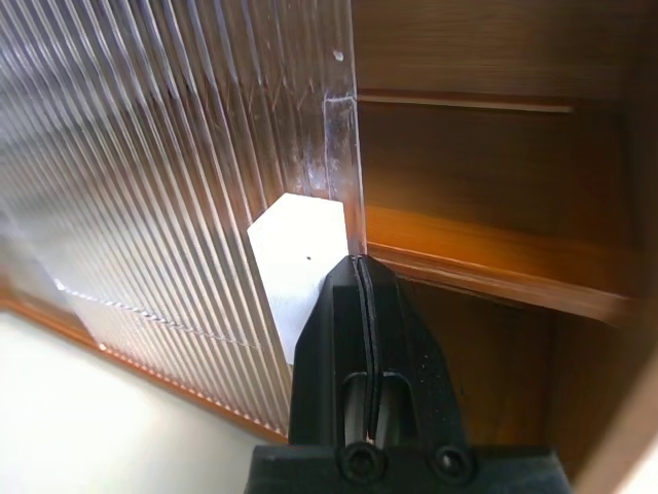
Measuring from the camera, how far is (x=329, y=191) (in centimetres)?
11.1

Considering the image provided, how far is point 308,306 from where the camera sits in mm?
111

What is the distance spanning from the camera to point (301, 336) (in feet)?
0.272

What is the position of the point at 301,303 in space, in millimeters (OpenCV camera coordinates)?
(-6, 16, 112)

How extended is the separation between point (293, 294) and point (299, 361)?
35 mm

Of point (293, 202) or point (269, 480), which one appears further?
point (293, 202)

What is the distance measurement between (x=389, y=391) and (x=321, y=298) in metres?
0.026

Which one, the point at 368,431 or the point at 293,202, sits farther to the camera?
the point at 293,202

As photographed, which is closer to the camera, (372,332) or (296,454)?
(296,454)

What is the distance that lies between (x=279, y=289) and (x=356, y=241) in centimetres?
2.5

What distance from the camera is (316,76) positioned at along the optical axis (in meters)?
0.099

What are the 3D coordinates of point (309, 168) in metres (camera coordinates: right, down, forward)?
(-0.004, -0.021, 0.110)

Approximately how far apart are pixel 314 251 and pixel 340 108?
36mm

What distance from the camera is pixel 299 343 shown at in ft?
0.266

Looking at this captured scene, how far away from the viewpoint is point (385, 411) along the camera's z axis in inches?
2.90

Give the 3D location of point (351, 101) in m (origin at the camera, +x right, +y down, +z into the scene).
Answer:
(0.007, -0.035, 0.098)

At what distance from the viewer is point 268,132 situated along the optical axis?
11.2 cm

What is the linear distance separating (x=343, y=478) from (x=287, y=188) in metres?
0.078

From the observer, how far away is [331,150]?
0.344 feet

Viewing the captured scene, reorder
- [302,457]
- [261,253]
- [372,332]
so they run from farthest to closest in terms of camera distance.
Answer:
[261,253] > [372,332] > [302,457]

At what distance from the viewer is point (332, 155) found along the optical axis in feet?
0.346

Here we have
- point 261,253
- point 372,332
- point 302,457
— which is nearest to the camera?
point 302,457
